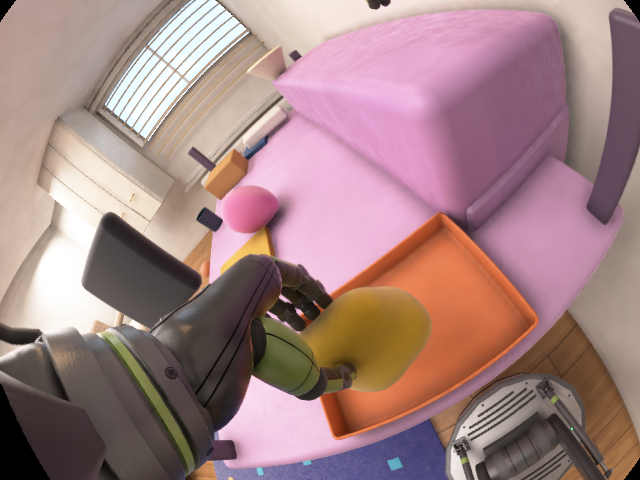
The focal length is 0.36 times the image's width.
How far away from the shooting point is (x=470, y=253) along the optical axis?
0.30 m

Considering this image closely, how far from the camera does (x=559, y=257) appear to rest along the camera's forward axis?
0.20 meters

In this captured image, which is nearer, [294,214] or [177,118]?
[294,214]

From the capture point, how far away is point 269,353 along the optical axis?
0.09 m

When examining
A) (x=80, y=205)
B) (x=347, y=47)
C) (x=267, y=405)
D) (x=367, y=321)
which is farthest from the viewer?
(x=80, y=205)

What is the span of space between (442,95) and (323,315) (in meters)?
0.23

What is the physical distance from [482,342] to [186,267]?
89.6 centimetres

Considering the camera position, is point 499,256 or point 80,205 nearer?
point 499,256

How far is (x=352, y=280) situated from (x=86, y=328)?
4.12 meters

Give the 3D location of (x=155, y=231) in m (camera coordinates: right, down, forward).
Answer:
(-2.650, -0.137, 3.115)

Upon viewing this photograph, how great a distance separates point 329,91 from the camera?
0.38 m

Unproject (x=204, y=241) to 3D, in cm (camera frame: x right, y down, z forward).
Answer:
(-181.3, 2.4, 336.1)

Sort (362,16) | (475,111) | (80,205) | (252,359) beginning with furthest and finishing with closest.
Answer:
(80,205)
(362,16)
(475,111)
(252,359)

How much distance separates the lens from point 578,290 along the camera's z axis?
16.9 centimetres

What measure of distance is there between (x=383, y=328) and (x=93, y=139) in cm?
304.9

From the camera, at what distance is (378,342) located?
167 millimetres

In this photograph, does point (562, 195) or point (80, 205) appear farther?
point (80, 205)

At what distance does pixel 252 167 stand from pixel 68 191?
2.65 meters

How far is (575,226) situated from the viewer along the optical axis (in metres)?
0.20

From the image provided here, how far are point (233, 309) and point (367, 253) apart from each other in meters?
0.36

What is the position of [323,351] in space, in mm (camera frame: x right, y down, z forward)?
(3, 84, 162)

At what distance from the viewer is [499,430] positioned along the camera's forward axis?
1.312ft

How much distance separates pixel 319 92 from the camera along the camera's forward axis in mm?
437
